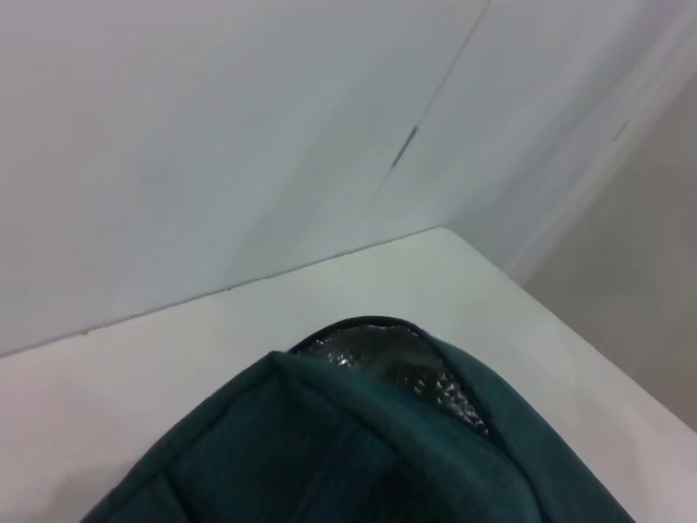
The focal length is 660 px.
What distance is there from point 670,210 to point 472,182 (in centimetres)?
89.5

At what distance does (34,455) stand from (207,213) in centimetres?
16.8

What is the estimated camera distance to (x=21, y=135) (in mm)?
278

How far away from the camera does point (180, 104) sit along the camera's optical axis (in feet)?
1.09

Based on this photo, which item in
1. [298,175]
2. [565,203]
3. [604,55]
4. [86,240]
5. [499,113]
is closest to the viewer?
[86,240]

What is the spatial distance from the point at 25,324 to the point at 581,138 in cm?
86.6

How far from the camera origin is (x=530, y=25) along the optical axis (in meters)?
0.57

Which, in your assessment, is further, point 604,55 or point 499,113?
point 604,55

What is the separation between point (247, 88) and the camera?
360mm

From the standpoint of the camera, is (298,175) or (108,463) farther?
(298,175)

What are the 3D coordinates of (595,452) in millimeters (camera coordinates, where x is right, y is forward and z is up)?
(228, 603, -169)

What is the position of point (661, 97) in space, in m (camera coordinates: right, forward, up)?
(0.605, 1.268, 0.317)

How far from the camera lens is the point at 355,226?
61.4 centimetres

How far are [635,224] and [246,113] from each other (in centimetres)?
134.3

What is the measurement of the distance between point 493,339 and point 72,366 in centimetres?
41.7

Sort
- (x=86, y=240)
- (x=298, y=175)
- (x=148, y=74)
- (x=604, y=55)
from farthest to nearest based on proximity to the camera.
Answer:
(x=604, y=55) > (x=298, y=175) > (x=86, y=240) > (x=148, y=74)

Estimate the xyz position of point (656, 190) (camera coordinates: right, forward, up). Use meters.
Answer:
(0.691, 1.473, 0.165)

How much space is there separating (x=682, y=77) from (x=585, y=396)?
34.87 inches

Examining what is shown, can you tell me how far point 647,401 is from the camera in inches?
28.96

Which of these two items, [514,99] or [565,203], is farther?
[565,203]

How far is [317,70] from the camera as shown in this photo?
0.39m

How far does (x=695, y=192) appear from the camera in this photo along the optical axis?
143.5cm

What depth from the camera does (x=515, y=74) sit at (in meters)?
0.63
